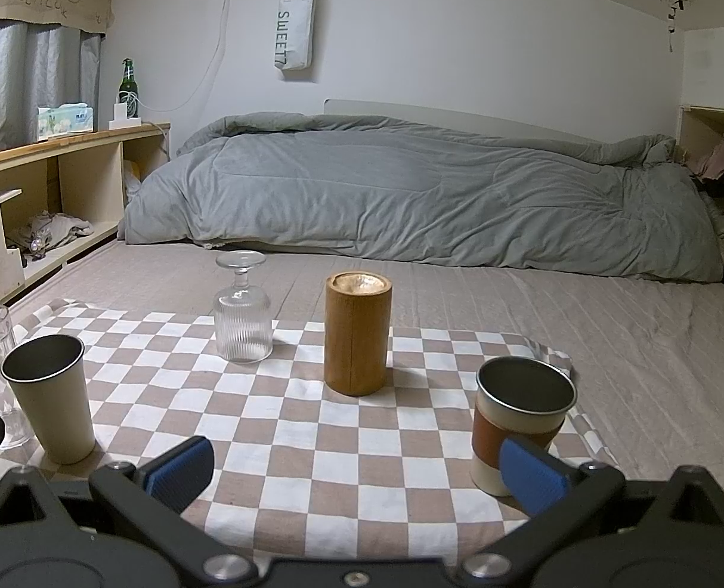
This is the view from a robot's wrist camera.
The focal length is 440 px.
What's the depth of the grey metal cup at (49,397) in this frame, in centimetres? The depth is 28.8 cm.
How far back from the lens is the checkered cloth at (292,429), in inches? Its depth is about 16.2 in.
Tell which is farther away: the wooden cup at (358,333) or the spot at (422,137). I think the spot at (422,137).
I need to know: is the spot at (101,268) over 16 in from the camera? Yes
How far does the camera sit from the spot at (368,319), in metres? Depth: 0.442 m.
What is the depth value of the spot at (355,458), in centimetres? Roughly 37.9 cm.
